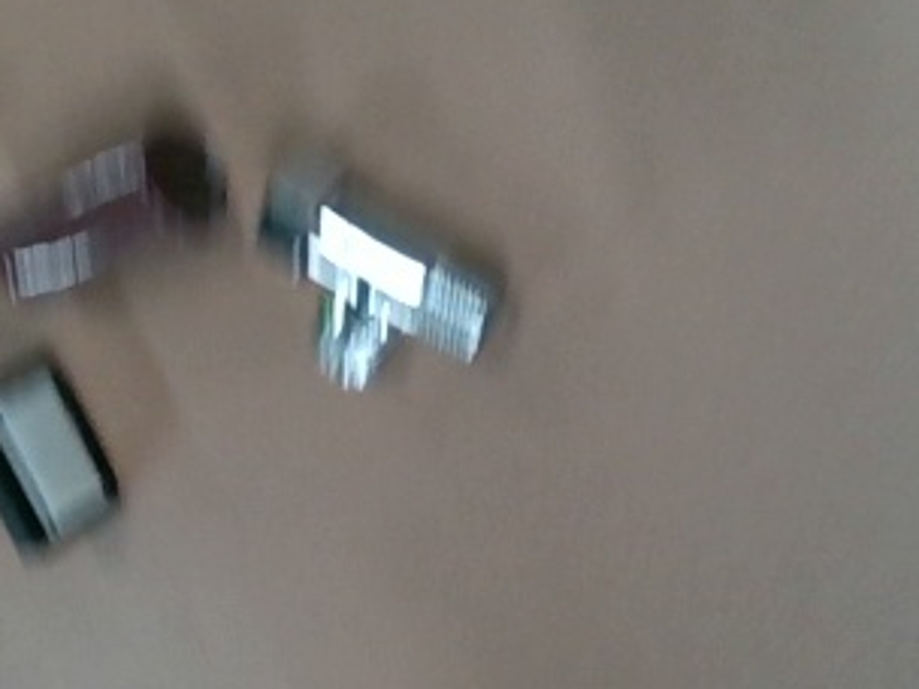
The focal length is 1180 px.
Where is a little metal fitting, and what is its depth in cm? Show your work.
Location: (394, 285)
Edges: (261, 218), (460, 362)
Size in the image = √((460 - 261)² + (362 - 218)²) = 246 px
Physical size ≈ 5.9 cm
Distance from the camera = focal length × physical size / size in the image = 1180 × 5.9 / 246 = 28.3 cm
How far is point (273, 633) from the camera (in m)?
0.35
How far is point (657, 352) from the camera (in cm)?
26.5
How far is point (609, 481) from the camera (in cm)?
28.4
